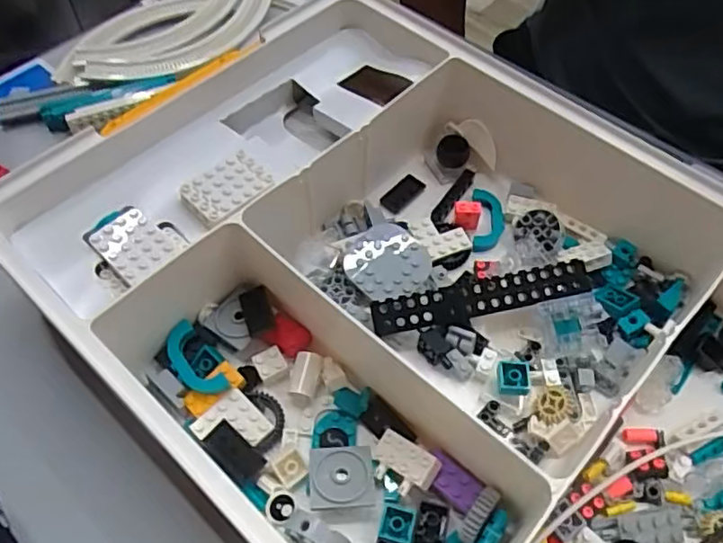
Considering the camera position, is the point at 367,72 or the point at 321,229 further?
the point at 367,72

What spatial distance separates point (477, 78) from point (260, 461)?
0.883 feet

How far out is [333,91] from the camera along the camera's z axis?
428 mm

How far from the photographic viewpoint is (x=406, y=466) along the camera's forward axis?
302mm

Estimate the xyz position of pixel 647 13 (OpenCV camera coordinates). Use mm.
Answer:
(256, -231, 551)

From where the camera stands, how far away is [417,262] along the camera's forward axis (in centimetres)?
37.5

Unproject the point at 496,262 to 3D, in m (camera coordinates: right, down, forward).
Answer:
(0.084, -0.006, 0.384)

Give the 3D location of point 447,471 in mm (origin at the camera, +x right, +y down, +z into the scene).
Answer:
(43, 100, 309)

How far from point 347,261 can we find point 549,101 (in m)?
0.159

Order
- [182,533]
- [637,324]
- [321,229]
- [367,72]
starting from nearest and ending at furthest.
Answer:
[182,533]
[637,324]
[321,229]
[367,72]

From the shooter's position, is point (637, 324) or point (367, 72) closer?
point (637, 324)

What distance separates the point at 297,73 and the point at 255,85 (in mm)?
32

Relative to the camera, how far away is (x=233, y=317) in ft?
1.170

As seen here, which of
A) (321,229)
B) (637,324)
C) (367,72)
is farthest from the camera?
(367,72)

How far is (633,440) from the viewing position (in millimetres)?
329

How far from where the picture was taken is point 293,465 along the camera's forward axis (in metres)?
0.313

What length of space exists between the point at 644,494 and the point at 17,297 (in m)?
0.393

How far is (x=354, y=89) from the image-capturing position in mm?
421

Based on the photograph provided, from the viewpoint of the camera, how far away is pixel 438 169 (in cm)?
43.7

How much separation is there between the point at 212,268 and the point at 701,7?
1.548 ft

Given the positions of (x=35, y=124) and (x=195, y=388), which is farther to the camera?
(x=35, y=124)

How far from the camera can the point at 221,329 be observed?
0.355 m

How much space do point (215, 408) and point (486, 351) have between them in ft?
0.502
